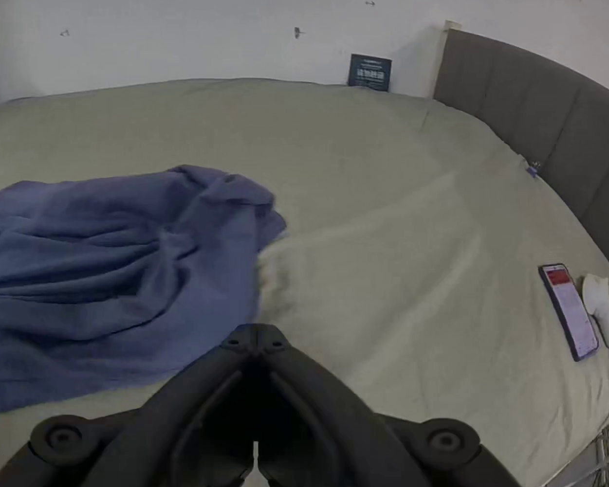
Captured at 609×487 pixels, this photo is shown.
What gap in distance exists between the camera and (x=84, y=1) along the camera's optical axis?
0.525m

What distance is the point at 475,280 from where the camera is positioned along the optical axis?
0.314 meters

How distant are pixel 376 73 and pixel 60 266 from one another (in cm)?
116.7

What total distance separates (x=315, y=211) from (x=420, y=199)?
174 mm

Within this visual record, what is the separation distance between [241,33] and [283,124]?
0.575 meters

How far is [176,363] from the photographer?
190 millimetres

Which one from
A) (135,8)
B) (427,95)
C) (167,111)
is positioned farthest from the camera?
(427,95)

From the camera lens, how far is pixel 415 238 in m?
0.350

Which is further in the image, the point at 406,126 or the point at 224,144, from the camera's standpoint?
the point at 406,126

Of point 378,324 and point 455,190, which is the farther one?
point 455,190

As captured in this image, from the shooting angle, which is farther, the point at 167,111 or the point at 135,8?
the point at 135,8

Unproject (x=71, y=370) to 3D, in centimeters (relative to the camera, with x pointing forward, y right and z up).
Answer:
(16.3, -18.9, -11.8)

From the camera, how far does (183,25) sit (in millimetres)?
716

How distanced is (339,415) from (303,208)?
1.029ft

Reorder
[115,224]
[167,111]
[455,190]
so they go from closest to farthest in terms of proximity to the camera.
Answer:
1. [115,224]
2. [455,190]
3. [167,111]

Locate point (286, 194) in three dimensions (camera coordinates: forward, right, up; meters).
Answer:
(0.378, -0.024, 0.068)

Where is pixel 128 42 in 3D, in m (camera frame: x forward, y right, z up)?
(0.708, -0.651, 0.759)

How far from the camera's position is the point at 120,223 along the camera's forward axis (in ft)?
0.853

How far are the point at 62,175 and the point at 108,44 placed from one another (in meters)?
0.823

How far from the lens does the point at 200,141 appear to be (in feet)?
1.510

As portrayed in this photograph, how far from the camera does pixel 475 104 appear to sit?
715 millimetres

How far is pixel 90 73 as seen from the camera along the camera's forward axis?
0.746 meters

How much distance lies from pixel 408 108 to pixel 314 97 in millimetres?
293
